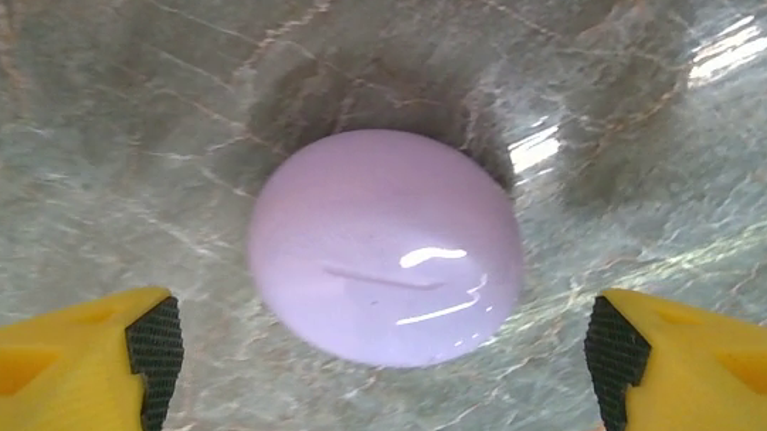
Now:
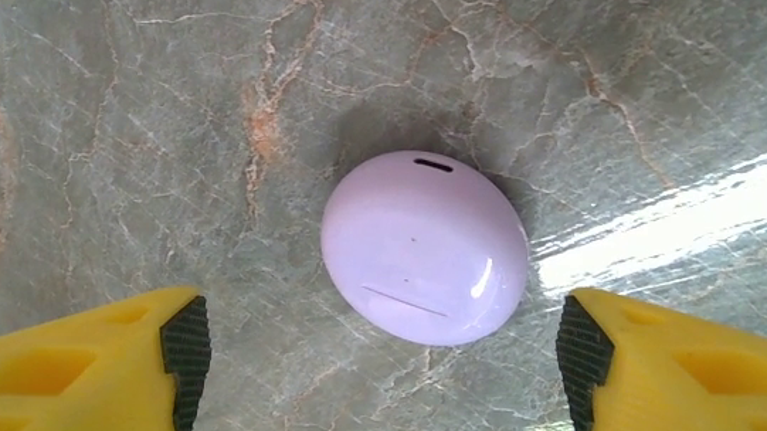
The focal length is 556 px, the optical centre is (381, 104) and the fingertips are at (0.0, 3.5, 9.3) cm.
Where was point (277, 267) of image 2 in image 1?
[70, 170]
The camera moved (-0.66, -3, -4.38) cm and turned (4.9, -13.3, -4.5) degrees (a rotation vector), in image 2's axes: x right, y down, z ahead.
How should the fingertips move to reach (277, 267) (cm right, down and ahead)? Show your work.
Same point in image 1: (70, 170)
Lens distortion: small
Corrected for the turn = (70, 170) rotated by (-4.9, 13.3, 4.5) degrees = (214, 192)
Disparity in y = 192 - 267 = -75 px
Pixels from centre = 192 - 104 = 88 px
Depth = (focal length * move down - pixels from centre * move ahead) / disparity = (556 * (-3) - 88 * (-4.38)) / (-75) = (-1668 - (-385.44)) / (-75) = -1282.56 / (-75) = 17.1 cm
Right of the camera = (x - centre x) * depth / focal length = (277 - 381) * 17.1 / 556 = -3.2 cm
Down from the camera = (y - centre y) * depth / focal length = (267 - 104) * 17.1 / 556 = 5.0 cm
Offset = (right, down, depth) - fingertips = (-3.2, 5.0, 17.1) - (0.0, 3.5, 9.3) = (-3.2, 1.5, 7.8) cm
Would closing now pinch that exact spot? no
